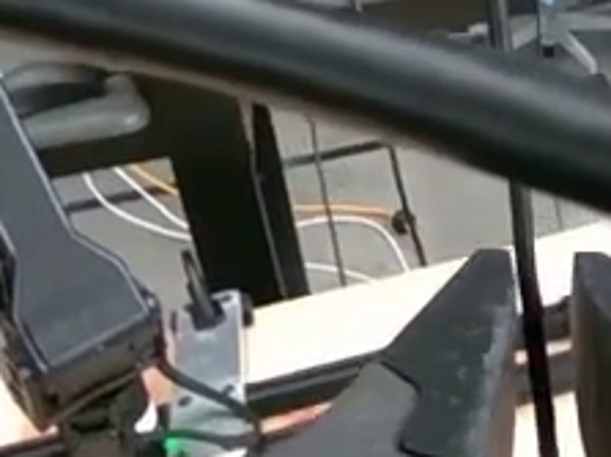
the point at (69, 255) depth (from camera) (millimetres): 544
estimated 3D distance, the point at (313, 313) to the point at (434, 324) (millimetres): 659
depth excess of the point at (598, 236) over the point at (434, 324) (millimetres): 663
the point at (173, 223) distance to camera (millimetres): 2537
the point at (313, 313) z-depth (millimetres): 739
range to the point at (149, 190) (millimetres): 2702
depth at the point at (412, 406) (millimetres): 68
